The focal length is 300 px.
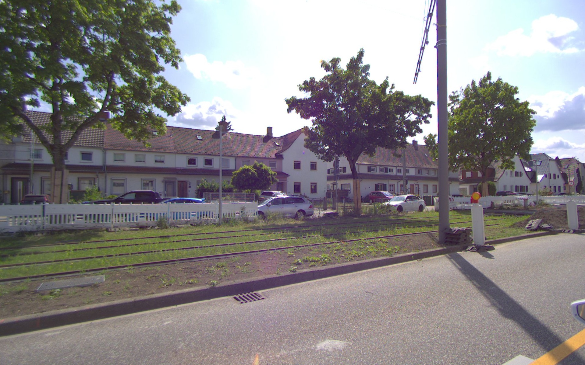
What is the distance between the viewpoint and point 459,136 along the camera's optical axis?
25.4 meters

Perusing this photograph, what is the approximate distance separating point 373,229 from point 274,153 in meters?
26.6

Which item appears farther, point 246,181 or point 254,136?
point 254,136

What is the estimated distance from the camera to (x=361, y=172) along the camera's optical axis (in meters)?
43.9

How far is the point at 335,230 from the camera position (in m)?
11.4

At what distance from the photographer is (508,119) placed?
81.6 ft

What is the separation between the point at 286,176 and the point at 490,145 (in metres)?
21.8

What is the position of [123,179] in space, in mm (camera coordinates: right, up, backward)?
(-16271, 505, -28465)

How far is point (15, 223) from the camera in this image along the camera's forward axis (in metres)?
10.7

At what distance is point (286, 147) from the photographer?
3774 cm

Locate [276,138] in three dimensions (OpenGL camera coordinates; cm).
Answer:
(-247, 617, -4147)

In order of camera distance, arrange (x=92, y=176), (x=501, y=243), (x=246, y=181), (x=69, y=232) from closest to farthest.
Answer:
(x=501, y=243) < (x=69, y=232) < (x=246, y=181) < (x=92, y=176)

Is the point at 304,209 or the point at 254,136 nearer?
the point at 304,209

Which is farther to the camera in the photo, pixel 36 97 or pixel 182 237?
pixel 36 97

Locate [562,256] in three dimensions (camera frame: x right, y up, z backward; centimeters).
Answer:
(598, -154, -669)

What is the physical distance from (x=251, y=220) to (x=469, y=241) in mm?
9507

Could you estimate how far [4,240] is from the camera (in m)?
9.33

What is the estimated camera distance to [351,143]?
1844 cm

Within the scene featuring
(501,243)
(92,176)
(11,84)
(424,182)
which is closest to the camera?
(501,243)

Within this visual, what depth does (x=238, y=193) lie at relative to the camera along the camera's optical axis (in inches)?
1127

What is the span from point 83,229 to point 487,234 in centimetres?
1390

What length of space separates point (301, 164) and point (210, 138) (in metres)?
11.7

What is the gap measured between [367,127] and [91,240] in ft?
46.8
